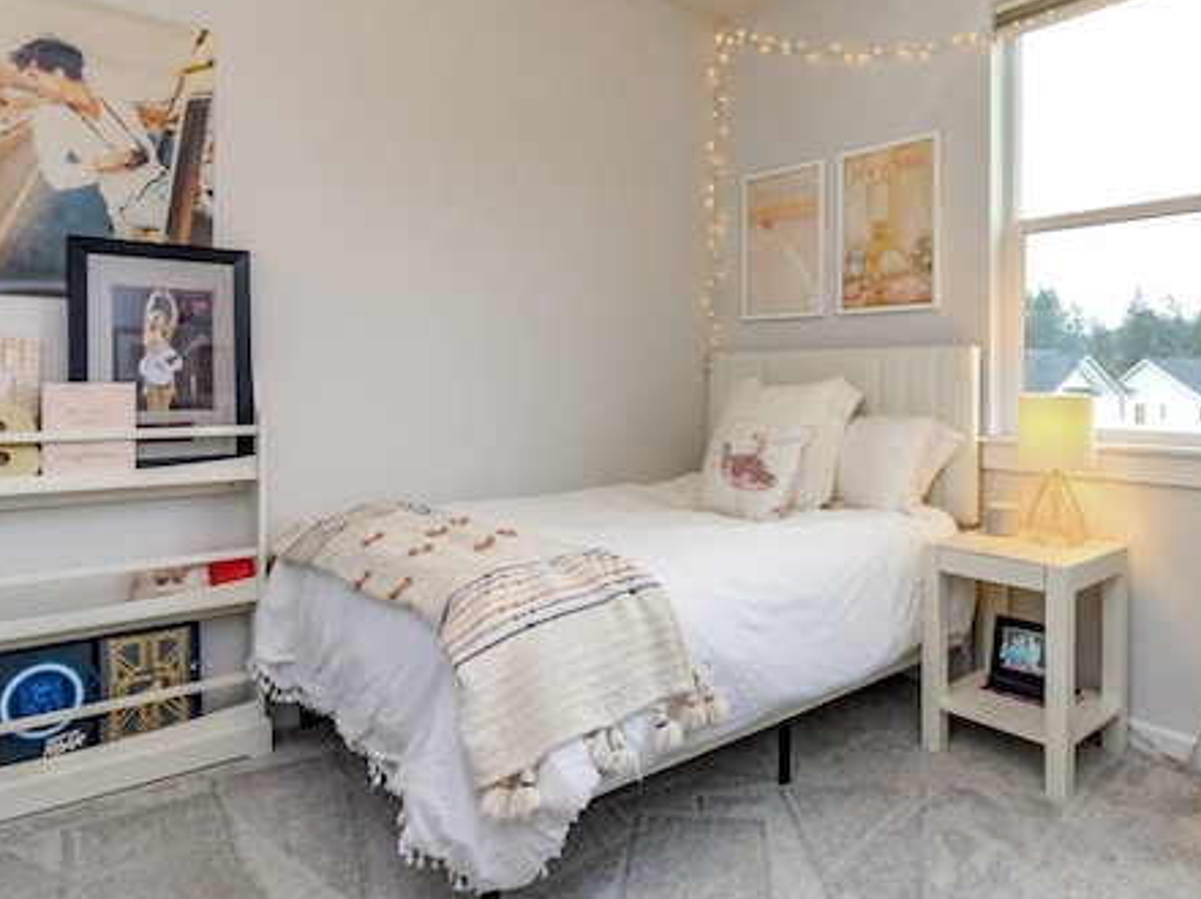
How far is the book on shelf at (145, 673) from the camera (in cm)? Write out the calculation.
Opposite edges: (148, 629), (148, 732)
Physical span ≈ 28.5 cm
Apparent span = 732 - 629 = 103 px
Focal length ≈ 820 px
Distance = focal length × physical span / apparent span = 820 × 28.5 / 103 = 226.9 cm
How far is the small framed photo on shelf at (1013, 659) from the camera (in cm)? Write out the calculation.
Opposite edges: (1016, 617), (1017, 696)
Physical span ≈ 23.7 cm
Apparent span = √((1017 - 1016)² + (696 - 617)²) = 79 px
Distance = focal length × physical span / apparent span = 820 × 23.7 / 79 = 246.0 cm
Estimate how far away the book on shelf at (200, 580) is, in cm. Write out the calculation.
Opposite edges: (131, 587), (255, 566)
Physical span ≈ 36.1 cm
Apparent span = √((255 - 131)² + (587 - 566)²) = 126 px
Distance = focal length × physical span / apparent span = 820 × 36.1 / 126 = 234.9 cm
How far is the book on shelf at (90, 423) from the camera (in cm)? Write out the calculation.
Opposite edges: (40, 426), (136, 426)
Physical span ≈ 25.2 cm
Apparent span = 136 - 40 = 96 px
Distance = focal length × physical span / apparent span = 820 × 25.2 / 96 = 215.2 cm
